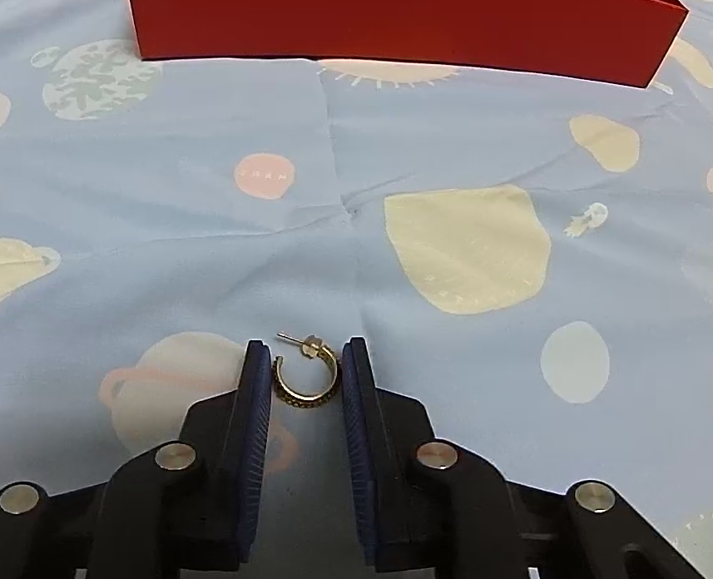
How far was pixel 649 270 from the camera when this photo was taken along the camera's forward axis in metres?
0.156

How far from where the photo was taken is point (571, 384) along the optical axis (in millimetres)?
133

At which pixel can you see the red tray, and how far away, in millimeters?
(392, 22), 175 millimeters

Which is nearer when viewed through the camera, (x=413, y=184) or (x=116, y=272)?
(x=116, y=272)

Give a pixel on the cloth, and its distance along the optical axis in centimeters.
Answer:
(142, 205), 14.5 centimeters

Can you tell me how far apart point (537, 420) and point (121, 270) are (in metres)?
0.119

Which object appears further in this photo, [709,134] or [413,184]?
[709,134]

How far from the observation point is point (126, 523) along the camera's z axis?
6.3 cm

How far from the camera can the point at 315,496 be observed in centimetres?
11.3

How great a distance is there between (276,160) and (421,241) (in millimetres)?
54

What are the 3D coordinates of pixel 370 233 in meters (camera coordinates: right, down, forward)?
(0.004, -0.016, 0.145)

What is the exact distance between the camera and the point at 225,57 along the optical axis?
18.2 cm

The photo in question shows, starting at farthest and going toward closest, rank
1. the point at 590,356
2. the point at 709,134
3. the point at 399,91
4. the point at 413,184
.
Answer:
the point at 709,134, the point at 399,91, the point at 413,184, the point at 590,356

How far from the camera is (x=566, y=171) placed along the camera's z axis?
0.566ft

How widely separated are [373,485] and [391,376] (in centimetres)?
5.2

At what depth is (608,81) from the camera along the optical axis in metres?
0.206

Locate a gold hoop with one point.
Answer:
(306, 382)

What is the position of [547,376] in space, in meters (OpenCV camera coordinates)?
(0.052, 0.025, 0.134)

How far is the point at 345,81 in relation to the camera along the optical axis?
18.2cm

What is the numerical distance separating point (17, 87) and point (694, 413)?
0.896ft
